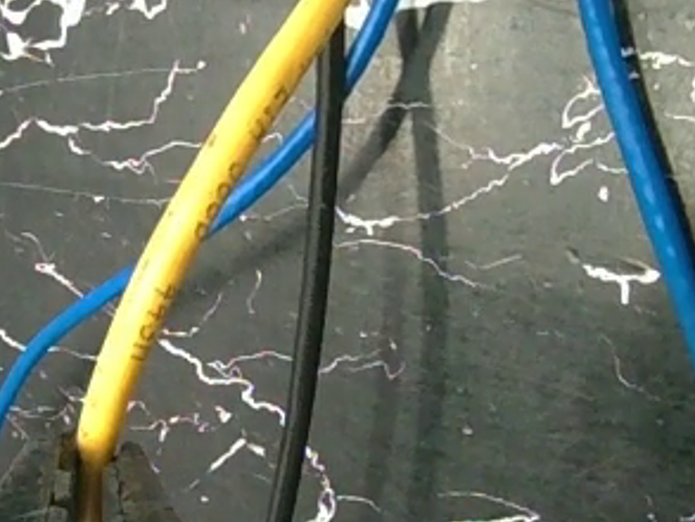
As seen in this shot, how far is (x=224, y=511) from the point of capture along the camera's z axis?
318mm

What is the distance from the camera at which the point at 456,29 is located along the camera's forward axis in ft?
0.887

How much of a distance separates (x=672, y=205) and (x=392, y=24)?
0.273 feet

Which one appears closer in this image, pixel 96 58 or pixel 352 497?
pixel 352 497

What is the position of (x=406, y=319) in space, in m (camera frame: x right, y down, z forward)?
(0.014, 0.016, 0.283)

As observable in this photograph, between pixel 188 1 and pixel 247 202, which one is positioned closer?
pixel 247 202

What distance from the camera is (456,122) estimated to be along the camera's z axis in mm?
272

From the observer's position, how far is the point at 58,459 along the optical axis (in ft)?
0.403

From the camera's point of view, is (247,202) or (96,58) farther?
(96,58)

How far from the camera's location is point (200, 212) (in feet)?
0.441

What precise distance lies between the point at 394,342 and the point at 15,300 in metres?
0.151

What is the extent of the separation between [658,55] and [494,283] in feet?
0.206

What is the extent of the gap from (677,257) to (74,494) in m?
0.165

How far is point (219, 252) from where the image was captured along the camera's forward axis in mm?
312

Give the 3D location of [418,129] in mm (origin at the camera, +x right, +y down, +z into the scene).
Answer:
(17, -33, 278)

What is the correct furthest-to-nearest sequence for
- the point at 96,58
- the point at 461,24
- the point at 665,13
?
1. the point at 96,58
2. the point at 461,24
3. the point at 665,13

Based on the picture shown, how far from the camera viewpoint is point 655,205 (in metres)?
0.244

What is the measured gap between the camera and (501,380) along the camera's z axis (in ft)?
0.889

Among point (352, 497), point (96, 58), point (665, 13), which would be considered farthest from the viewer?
point (96, 58)

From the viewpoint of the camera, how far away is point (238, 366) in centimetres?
31.1

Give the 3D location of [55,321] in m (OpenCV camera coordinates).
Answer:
(-0.092, 0.019, 0.317)

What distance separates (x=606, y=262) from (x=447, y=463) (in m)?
0.066

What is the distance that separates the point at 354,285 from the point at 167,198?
71 mm
